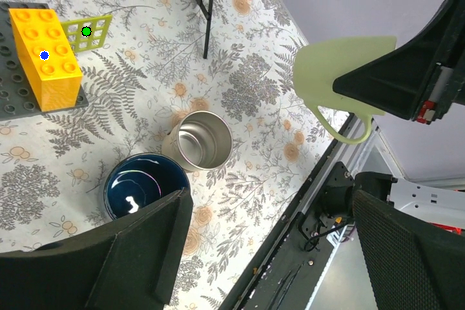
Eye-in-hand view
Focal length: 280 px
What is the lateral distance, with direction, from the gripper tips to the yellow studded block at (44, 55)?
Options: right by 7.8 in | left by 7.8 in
left by 7.8 in

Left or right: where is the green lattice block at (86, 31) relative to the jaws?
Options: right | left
left

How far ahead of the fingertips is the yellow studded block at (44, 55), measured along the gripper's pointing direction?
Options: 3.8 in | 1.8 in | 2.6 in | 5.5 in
5.5 in

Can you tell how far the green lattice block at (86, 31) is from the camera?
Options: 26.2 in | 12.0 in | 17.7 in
12.0 in

